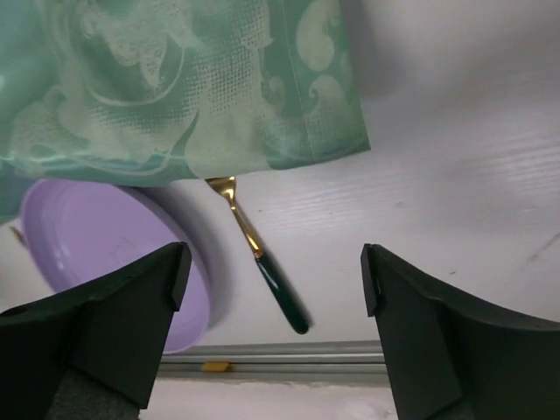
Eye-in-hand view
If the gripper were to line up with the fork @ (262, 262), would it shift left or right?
left
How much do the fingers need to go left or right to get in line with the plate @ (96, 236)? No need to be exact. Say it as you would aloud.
eighteen centimetres left
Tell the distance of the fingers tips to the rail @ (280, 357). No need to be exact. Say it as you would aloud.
twenty-three centimetres
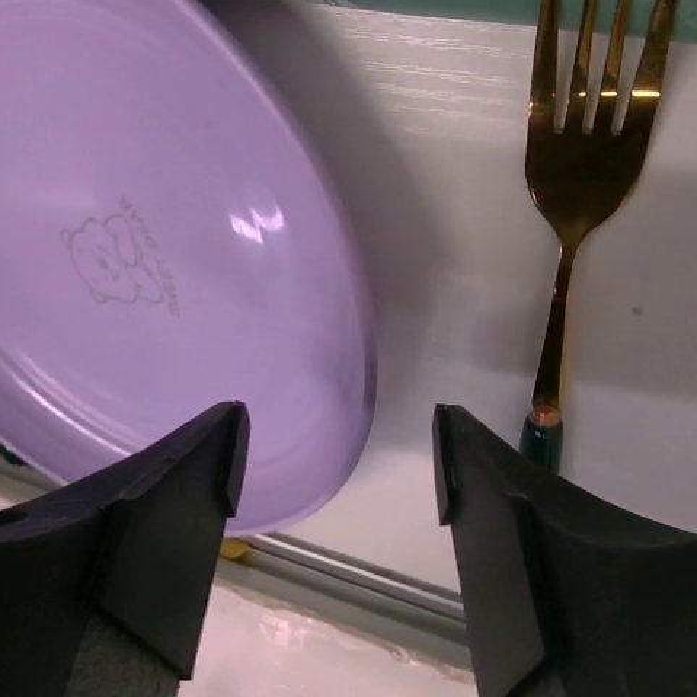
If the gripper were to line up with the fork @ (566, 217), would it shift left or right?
right
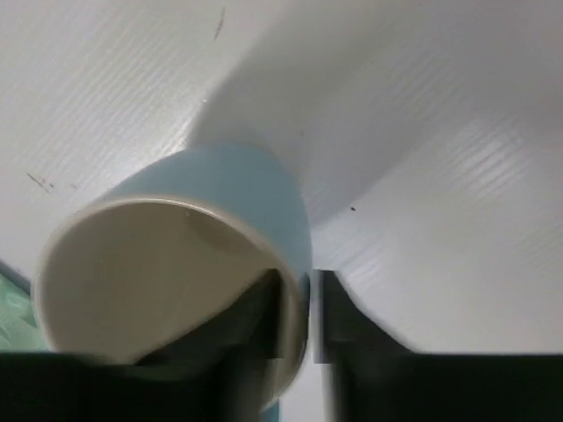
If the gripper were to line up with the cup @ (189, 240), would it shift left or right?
left
